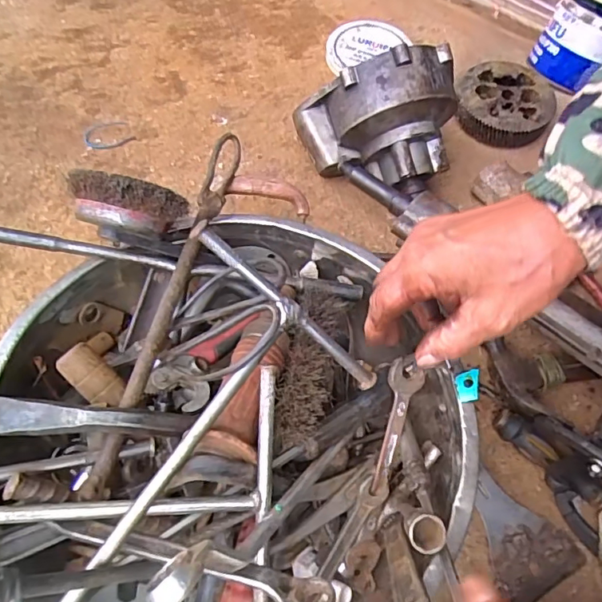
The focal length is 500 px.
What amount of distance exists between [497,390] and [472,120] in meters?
0.360

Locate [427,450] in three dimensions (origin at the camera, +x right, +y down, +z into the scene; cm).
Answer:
(9.1, 10.8, 36.1)

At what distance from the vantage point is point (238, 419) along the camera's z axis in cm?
30.3

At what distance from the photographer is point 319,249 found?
42.4 cm

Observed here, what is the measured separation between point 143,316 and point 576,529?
407mm

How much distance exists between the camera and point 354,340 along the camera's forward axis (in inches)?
17.16

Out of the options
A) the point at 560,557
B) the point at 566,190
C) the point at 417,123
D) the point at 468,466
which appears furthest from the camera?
the point at 417,123

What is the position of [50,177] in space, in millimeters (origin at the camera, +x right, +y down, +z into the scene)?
(-292, -144, 584)

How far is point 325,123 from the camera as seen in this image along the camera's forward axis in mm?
564

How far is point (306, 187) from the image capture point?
23.81 inches

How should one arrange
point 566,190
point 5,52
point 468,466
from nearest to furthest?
1. point 566,190
2. point 468,466
3. point 5,52

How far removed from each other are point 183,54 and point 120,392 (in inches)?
22.39

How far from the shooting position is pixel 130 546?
270 millimetres

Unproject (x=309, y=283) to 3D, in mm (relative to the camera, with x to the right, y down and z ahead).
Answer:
(7, -14, 394)

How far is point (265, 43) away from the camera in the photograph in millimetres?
744

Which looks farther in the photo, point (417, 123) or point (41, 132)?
point (41, 132)

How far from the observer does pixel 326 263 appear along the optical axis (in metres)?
0.432

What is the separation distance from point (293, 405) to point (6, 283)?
363 millimetres

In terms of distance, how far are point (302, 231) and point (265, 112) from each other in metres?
0.328

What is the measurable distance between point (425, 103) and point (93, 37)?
1.690ft

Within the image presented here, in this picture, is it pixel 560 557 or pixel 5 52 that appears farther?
pixel 5 52

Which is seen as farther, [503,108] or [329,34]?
[329,34]

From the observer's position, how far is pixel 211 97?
0.672 meters
